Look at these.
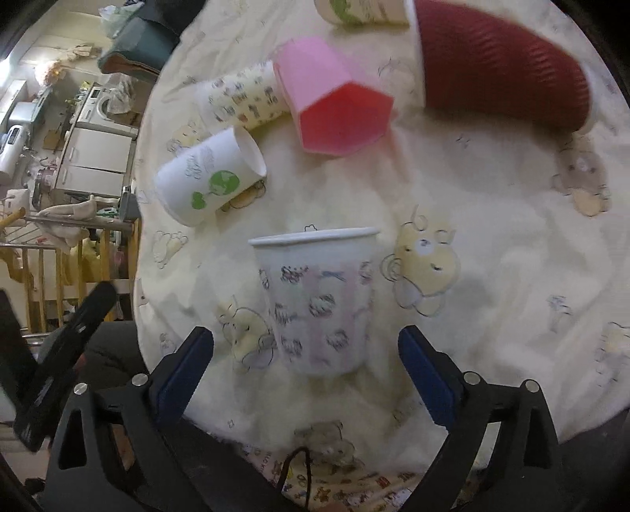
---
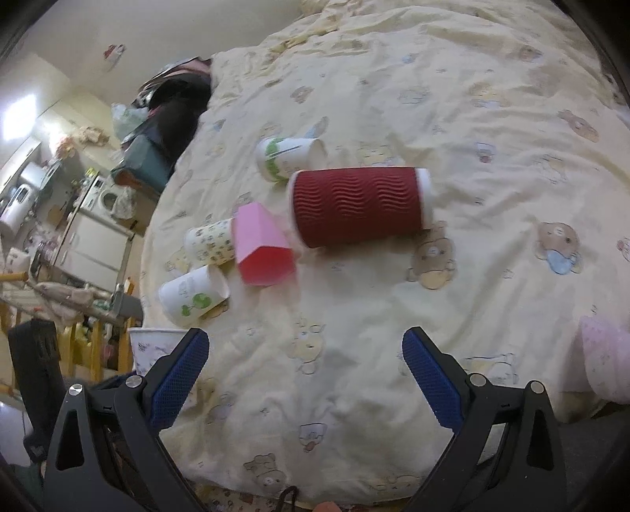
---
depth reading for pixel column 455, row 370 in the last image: 7.0 centimetres
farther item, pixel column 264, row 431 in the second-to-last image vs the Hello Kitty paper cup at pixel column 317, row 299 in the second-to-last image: pixel column 264, row 431 in the second-to-last image
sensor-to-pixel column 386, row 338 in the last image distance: 19.0 centimetres
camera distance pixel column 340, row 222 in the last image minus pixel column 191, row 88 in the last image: -64.2 centimetres
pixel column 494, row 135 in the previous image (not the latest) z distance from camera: 10.2 centimetres
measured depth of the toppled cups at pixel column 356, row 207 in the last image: 20.2 centimetres
